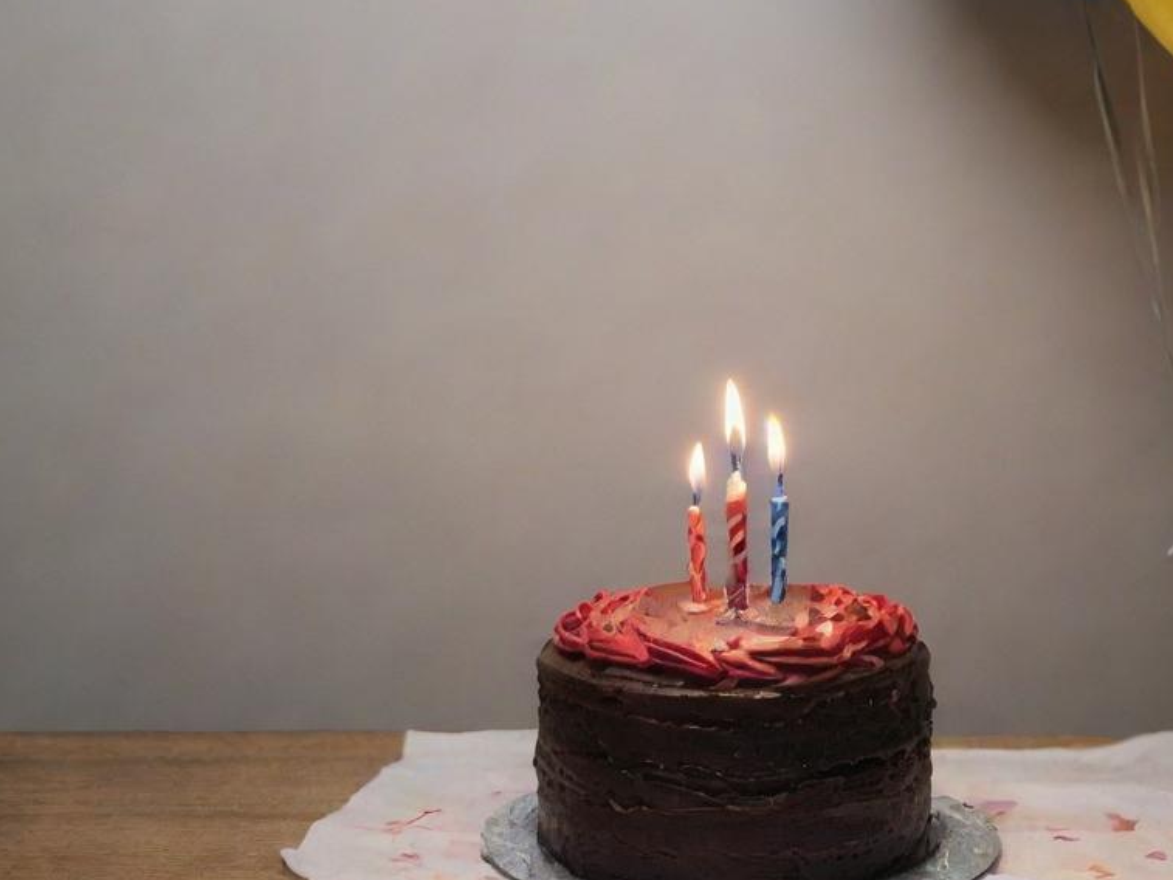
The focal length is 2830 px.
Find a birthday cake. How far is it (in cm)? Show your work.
Location: (736, 742)
Endpoints: (536, 742), (930, 739)
Apparent size = sqrt((930 - 536)^2 + (742 - 739)^2) = 394 px
Physical size ≈ 18.1 cm
Depth = focal length * physical size / apparent size = 2830 * 18.1 / 394 = 130.0 cm
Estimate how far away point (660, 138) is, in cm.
162.8
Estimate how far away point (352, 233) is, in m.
1.633
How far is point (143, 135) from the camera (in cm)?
162.7
